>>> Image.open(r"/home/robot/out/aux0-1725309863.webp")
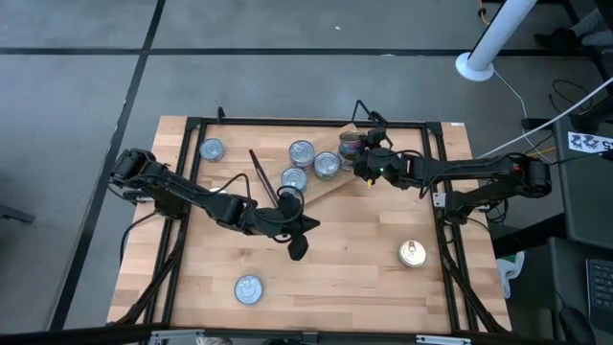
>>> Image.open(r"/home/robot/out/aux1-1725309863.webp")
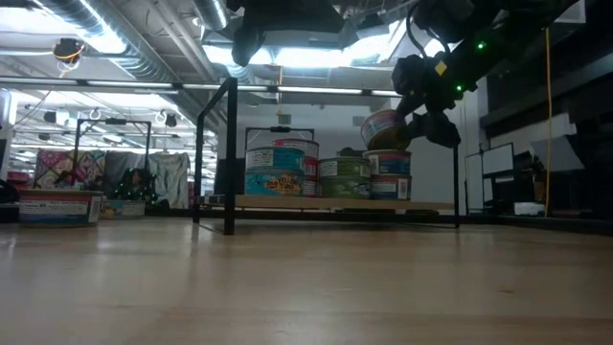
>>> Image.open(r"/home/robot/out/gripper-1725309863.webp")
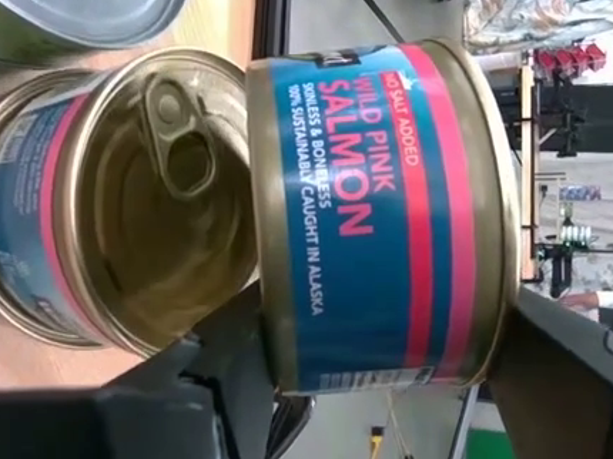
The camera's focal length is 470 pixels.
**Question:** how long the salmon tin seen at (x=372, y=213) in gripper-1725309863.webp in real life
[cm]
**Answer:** 6.9 cm.

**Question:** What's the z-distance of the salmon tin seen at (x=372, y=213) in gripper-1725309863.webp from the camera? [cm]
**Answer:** 7.8 cm.

